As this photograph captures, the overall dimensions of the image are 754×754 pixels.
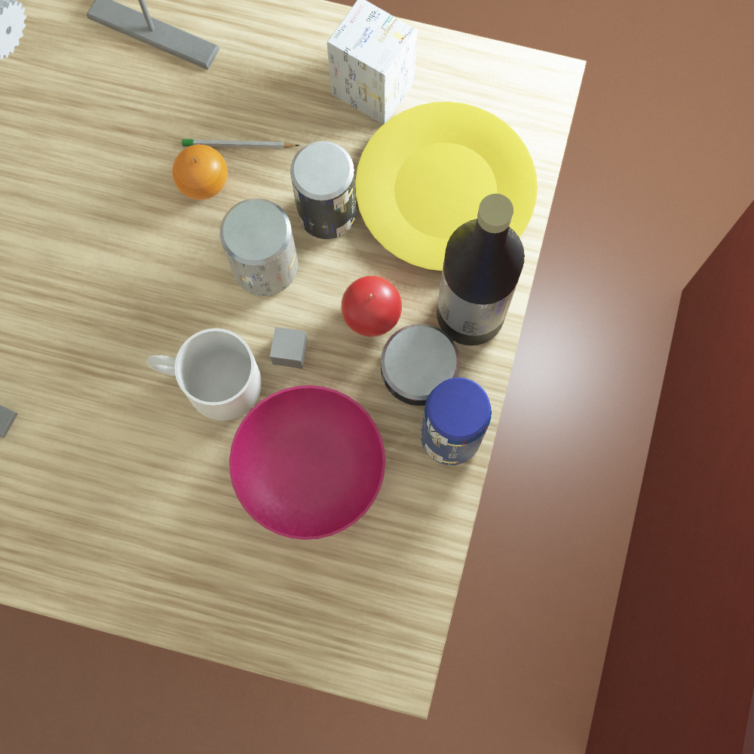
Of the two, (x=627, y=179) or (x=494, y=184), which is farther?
(x=627, y=179)

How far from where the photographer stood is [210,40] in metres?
1.386

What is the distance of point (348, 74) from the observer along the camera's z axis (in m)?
1.293

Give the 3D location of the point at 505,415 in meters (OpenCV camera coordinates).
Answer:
(0.215, 0.065, 1.965)

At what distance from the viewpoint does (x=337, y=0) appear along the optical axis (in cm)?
215.4

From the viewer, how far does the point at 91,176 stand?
1.345 meters

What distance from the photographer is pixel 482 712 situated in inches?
72.84

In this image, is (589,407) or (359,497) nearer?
(359,497)

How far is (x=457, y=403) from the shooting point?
3.712 ft

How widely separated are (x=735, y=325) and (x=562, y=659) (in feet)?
2.086

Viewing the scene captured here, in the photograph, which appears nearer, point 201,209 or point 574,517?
point 201,209

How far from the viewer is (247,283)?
1270 millimetres

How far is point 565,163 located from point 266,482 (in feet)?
3.467

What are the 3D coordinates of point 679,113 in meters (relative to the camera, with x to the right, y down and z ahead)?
(0.540, -0.470, 2.097)

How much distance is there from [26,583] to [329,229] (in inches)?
19.57

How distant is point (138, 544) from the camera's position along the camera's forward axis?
1.243m

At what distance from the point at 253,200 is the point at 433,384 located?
269mm
